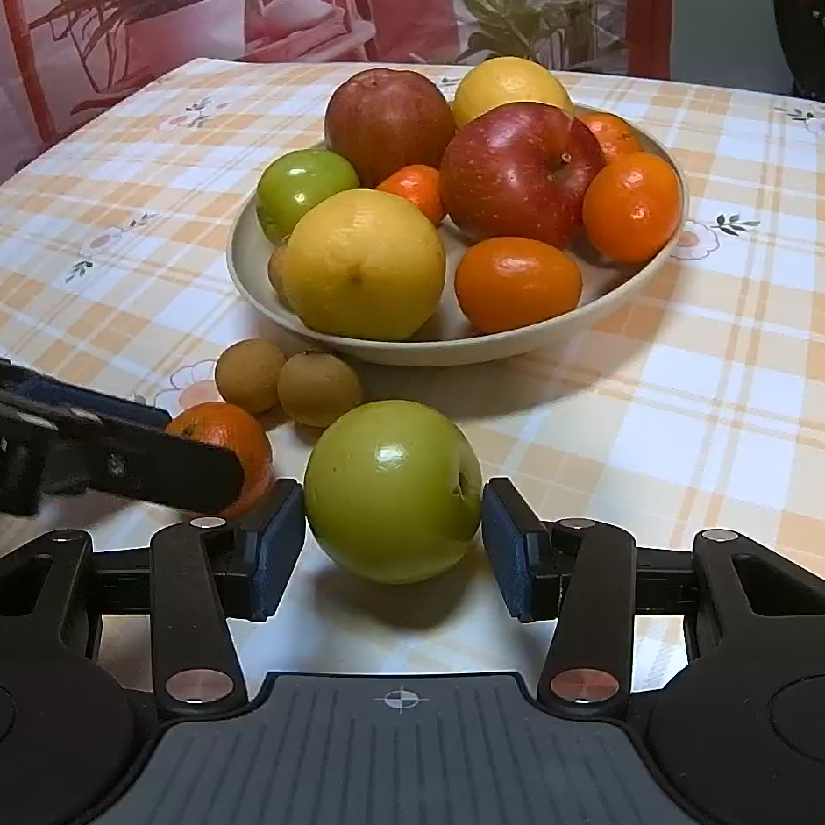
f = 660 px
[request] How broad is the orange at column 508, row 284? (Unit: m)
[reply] Approximately 0.042 m.
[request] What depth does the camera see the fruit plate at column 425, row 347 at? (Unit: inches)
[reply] Approximately 7.9 in.
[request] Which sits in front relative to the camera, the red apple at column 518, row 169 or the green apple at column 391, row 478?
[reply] The green apple.
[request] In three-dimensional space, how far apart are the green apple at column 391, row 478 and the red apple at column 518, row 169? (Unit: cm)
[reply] Approximately 13.6 cm.
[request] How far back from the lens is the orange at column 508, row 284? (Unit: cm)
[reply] Approximately 20.9 cm.
